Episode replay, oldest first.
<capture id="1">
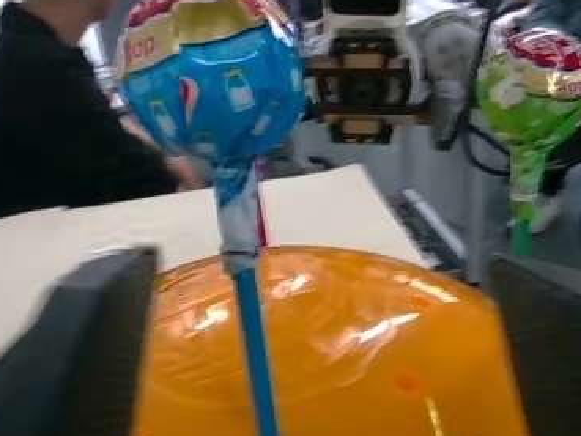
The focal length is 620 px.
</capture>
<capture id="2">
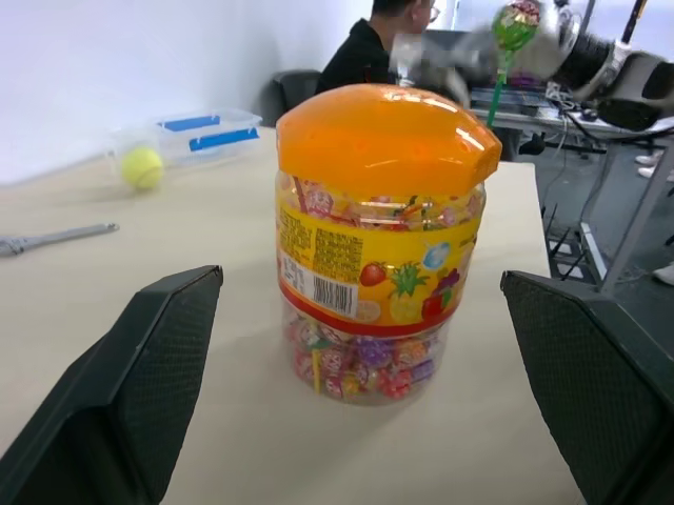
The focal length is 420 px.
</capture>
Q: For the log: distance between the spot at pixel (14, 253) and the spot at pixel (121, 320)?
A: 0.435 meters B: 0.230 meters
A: A
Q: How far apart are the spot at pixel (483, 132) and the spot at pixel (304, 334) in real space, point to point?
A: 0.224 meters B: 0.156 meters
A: B
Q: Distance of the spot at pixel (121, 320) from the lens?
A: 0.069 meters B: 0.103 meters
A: A
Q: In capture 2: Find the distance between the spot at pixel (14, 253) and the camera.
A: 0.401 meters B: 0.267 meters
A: A
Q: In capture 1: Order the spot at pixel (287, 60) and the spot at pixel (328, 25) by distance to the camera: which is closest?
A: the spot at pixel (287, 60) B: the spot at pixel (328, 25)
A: A
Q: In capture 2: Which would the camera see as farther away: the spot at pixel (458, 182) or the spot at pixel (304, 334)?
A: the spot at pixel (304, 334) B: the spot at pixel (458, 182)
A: A
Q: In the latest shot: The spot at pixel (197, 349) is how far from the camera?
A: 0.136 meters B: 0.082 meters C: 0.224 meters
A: B
